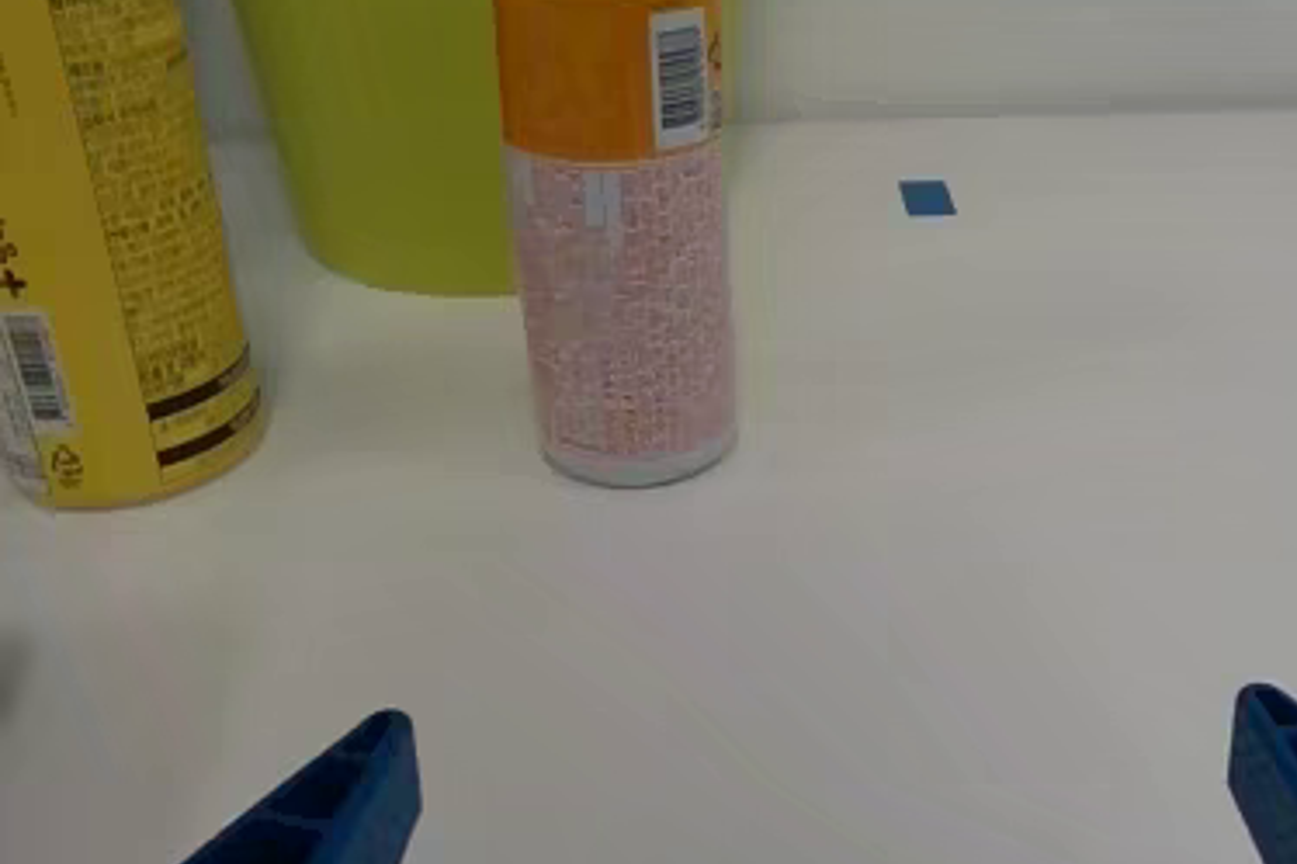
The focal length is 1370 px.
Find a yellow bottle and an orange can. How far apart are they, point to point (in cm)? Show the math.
Yellow bottle: at (119, 314), depth ≈ 31.6 cm
Orange can: at (608, 67), depth ≈ 29.4 cm
Gap in the image plane ≈ 12.9 cm
Depth gap = 31.6 − 29.4 = 2.2 cm
Total distance = √(gap in the image plane² + depth gap²) = √(12.9² + 2.2²) = 13.1 cm
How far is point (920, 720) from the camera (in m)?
0.273
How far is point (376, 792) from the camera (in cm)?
13.6
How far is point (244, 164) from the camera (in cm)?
56.7
